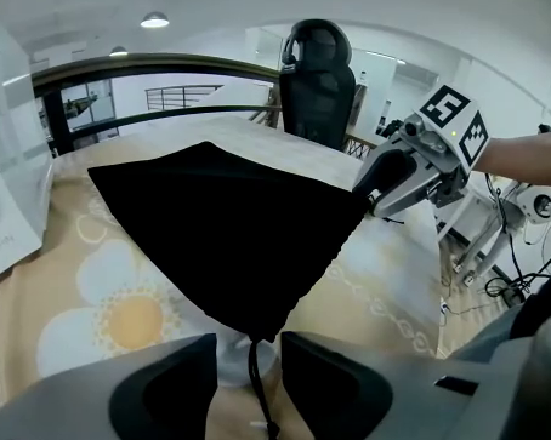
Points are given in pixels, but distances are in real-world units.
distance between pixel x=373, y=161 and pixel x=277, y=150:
24 cm
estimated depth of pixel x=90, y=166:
25 cm
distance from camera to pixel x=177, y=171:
25 cm
